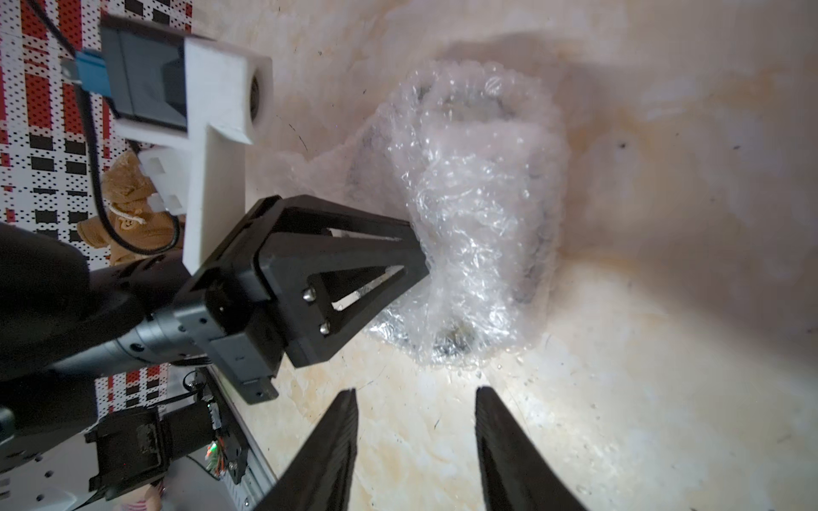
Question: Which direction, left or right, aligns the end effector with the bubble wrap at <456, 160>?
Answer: Right

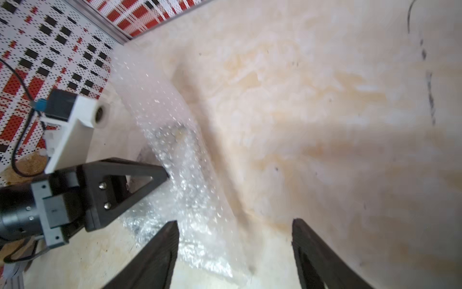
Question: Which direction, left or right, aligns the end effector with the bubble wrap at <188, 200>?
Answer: Left

